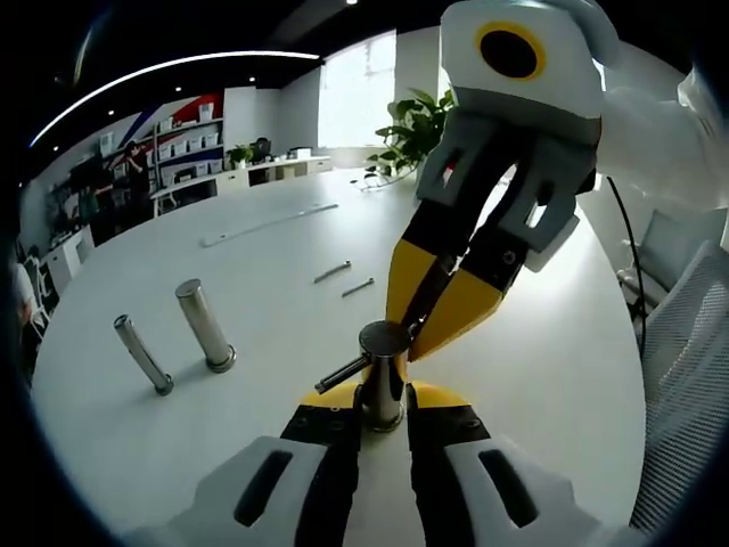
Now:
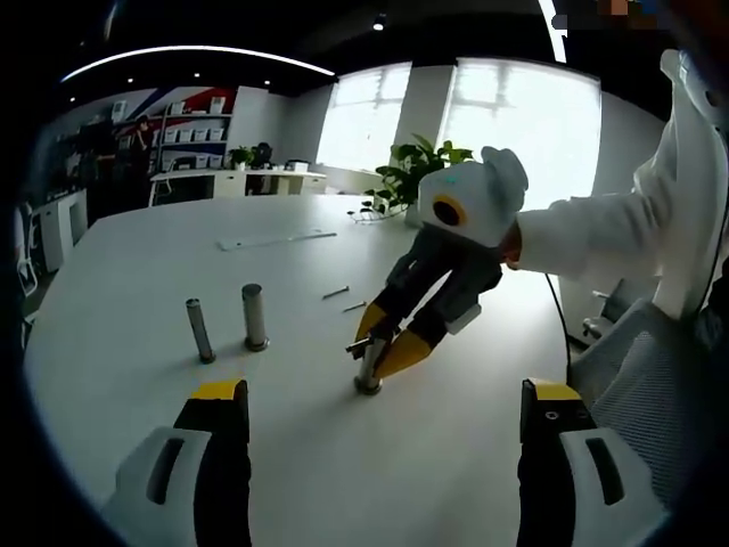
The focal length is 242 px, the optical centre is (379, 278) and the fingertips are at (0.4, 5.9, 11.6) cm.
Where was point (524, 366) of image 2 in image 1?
[584, 330]
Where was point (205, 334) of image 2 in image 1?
[150, 358]
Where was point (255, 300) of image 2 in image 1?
[196, 300]
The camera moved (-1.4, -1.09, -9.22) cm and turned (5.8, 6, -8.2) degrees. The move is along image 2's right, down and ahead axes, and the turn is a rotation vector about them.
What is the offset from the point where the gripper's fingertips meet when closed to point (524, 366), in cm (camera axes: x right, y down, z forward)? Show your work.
Match in image 1: (584, 330)
Lens distortion: too large to triangulate
Estimated depth ≈ 26.5 cm
Right of the camera ≈ 19.3 cm
Down from the camera ≈ 11.7 cm
Offset = (right, down, depth) - fingertips = (19.3, 11.7, 26.5) - (0.4, 5.9, 11.6) = (18.9, 5.8, 14.9) cm
If I closed now, would that point be between the fingertips? no
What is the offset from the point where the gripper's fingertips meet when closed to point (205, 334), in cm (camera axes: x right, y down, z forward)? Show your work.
Match in image 1: (150, 358)
Lens distortion: too large to triangulate
Estimated depth ≈ 16.7 cm
Right of the camera ≈ -15.2 cm
Down from the camera ≈ 4.9 cm
Offset = (right, down, depth) - fingertips = (-15.2, 4.9, 16.7) - (0.4, 5.9, 11.6) = (-15.6, -1.0, 5.1) cm
If I closed now, would that point be between the fingertips? no
